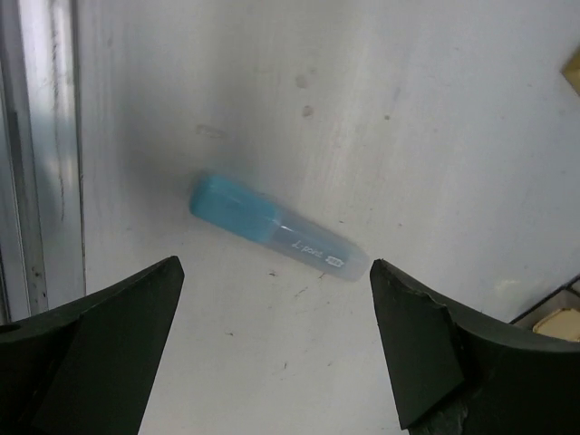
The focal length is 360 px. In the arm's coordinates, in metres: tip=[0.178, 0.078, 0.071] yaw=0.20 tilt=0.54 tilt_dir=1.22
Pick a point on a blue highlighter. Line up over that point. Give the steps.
Blue highlighter: at (222, 203)
Going straight down, the gripper lands at: (255, 223)
Gap right in the image ≈ -0.016 m
Gap up in the image ≈ 0.012 m
Image right, in the arm's axes = (cos(yaw), sin(yaw)) = (cos(0.20), sin(0.20)) = (0.980, 0.199)
Image up, in the arm's axes = (-sin(yaw), cos(yaw)) = (-0.199, 0.980)
Move = gap right × image right + gap up × image up = -0.016 × (0.980, 0.199) + 0.012 × (-0.199, 0.980) = (-0.018, 0.009) m
New position = tip + move = (0.178, 0.078) + (-0.018, 0.009) = (0.160, 0.087) m
Length of the move = √((-0.018)² + 0.009²) = 0.02012 m
Lined up before the move (within 0.02 m)? 0.02012 ≥ 0.02, so no
